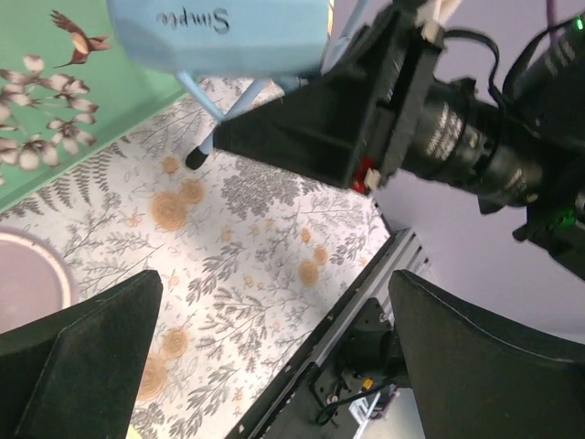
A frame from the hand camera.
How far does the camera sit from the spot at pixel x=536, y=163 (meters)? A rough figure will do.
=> It's roughly 0.24 m from the lens.
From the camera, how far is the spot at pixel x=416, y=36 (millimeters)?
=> Around 205 mm.
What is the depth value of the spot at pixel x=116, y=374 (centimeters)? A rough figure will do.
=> Approximately 11 cm.
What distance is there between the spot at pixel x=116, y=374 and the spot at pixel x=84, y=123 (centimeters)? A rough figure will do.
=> 35 cm or so.
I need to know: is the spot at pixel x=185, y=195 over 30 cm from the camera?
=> yes
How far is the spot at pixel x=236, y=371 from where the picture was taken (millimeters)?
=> That's 440 mm.
